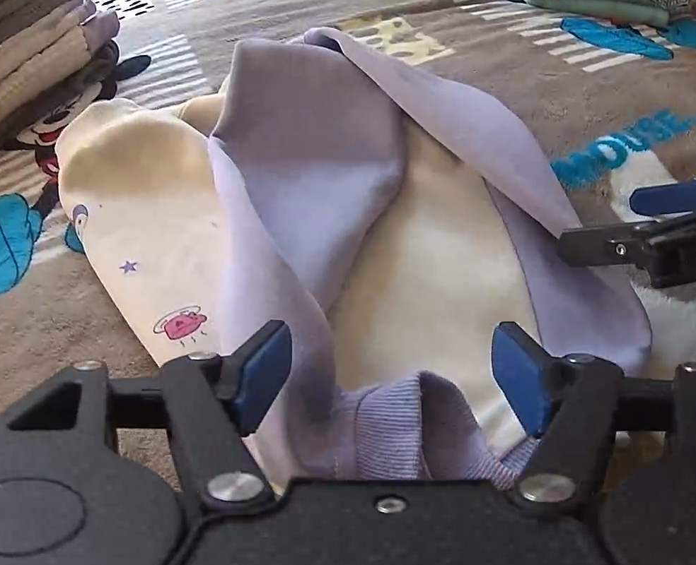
distance from point (65,78) to the bed at (566,94) is roughly 479 mm
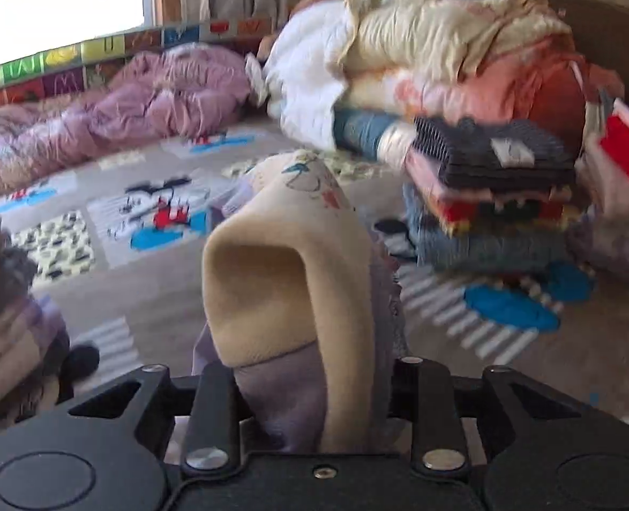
distance from the Mickey Mouse blanket at (148,279) to the crumpled pink duvet at (73,124) is roughly 898 mm
